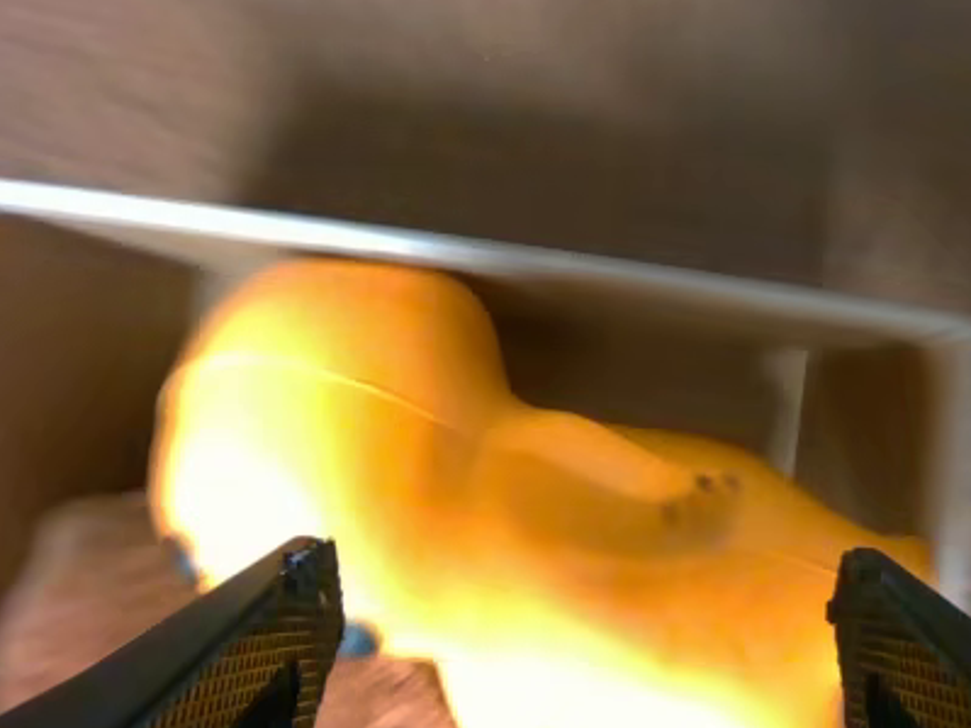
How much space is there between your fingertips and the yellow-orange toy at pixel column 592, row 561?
The gap is 0.036 m.
